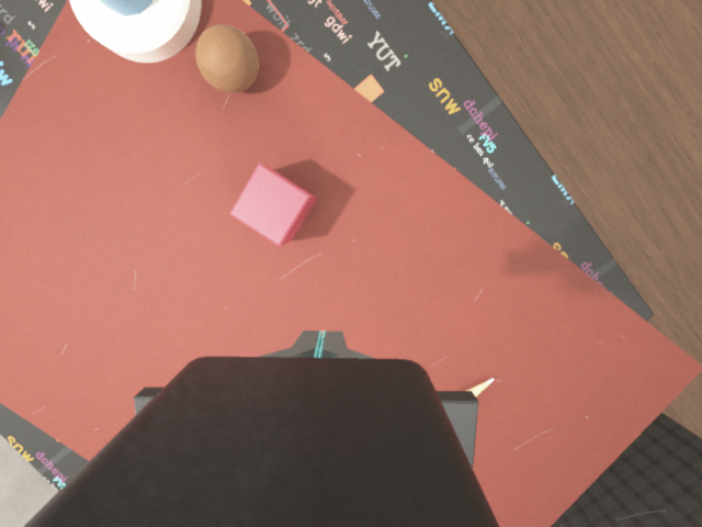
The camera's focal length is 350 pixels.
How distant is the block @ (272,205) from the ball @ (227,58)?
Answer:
Looks like 101 mm.
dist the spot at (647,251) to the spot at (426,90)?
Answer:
Approximately 1258 mm.
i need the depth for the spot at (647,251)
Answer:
The depth is 1140 mm.
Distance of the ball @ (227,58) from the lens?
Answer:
Somewhere near 235 mm.
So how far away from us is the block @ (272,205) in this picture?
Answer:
Looks like 247 mm.
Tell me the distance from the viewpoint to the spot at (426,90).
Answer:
Approximately 274 mm.
